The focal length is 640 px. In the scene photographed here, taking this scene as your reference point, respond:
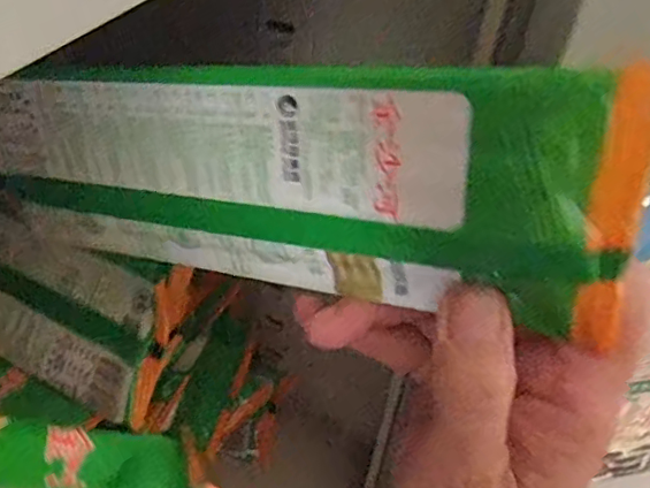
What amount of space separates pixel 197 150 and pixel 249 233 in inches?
1.22

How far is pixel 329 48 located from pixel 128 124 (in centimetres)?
11.8

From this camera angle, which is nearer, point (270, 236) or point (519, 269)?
point (519, 269)

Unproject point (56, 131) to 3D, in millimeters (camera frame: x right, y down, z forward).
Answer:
(-94, -39, 216)

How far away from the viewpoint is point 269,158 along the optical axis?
0.19m

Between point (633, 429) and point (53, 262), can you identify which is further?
point (633, 429)

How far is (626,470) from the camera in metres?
0.44

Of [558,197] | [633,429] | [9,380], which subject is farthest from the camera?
[633,429]

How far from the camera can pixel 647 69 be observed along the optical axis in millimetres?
141

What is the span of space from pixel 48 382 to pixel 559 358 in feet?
0.74

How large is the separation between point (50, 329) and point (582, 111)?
247 mm

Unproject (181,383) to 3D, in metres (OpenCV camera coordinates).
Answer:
(-0.090, 0.087, 0.390)

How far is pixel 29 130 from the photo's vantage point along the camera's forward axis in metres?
0.22

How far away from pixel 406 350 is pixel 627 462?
0.946ft

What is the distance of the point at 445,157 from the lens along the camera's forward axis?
166 mm

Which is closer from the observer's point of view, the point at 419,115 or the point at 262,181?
the point at 419,115

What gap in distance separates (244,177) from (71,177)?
0.07 metres

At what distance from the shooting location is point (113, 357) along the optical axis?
0.28 meters

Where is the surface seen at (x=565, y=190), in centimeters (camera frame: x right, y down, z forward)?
(5.6, -1.3, 15.9)

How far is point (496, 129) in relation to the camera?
0.16 meters

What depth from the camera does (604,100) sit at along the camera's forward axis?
0.15 metres

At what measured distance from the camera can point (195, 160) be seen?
0.20 meters

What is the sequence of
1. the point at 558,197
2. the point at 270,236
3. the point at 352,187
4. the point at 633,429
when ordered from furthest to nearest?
the point at 633,429 → the point at 270,236 → the point at 352,187 → the point at 558,197
